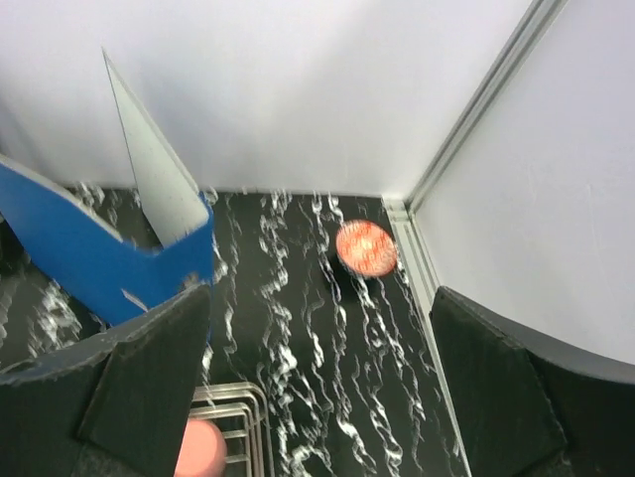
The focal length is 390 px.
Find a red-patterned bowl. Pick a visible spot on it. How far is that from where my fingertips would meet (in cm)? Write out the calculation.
Where the fingertips would meet: at (316, 293), depth ≈ 14.9 cm
Red-patterned bowl: at (367, 250), depth ≈ 75.7 cm
Ahead = object depth - fingertip depth = 75.7 - 14.9 = 60.8 cm
Right of the fingertips ≈ 9.1 cm
Down from the fingertips ≈ -0.4 cm
Distance = sqrt(ahead^2 + right^2 + down^2) = sqrt(60.8^2 + 9.1^2 + (-0.4)^2) = 61.5 cm
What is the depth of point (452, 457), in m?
0.598
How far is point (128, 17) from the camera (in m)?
0.494
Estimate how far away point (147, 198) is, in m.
0.600
